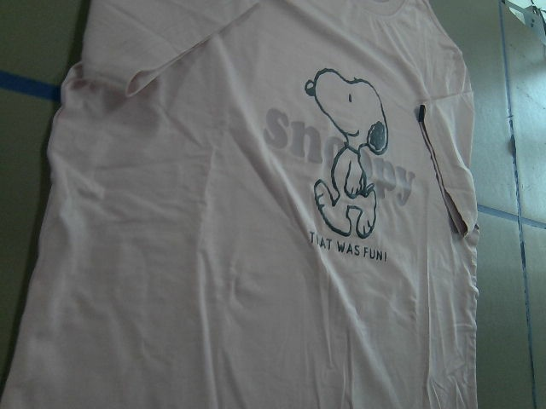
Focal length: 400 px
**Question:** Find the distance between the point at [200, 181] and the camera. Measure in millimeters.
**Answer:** Around 284 mm.

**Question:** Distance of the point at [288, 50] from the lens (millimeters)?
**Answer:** 356 mm.

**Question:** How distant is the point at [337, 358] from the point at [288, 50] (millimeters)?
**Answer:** Approximately 274 mm.

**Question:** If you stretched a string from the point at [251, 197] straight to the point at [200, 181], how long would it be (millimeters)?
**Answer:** Just about 44 mm.

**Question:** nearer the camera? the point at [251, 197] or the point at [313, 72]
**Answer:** It looks like the point at [251, 197] is nearer.

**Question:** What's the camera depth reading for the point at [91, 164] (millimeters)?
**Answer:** Estimated at 239 mm.

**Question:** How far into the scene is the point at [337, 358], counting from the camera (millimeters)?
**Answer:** About 342 mm.

